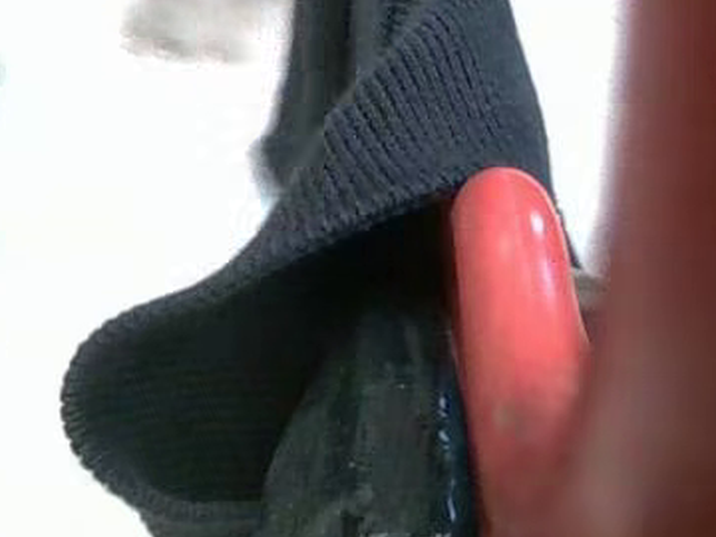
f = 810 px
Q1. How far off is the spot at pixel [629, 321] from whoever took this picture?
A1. Roughly 7.3 cm.

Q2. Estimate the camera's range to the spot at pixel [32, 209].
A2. Roughly 103.1 cm.

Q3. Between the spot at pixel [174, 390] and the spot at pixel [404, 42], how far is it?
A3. Roughly 4.6 cm.

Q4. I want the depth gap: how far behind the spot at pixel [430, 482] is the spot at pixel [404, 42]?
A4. Roughly 2.4 cm.

